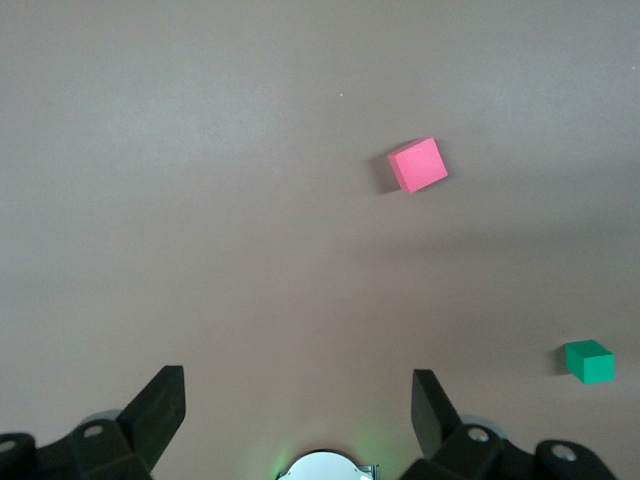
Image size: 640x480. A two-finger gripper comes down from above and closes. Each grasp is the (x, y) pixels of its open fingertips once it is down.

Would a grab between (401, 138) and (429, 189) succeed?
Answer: Yes

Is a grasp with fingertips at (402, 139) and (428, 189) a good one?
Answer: Yes

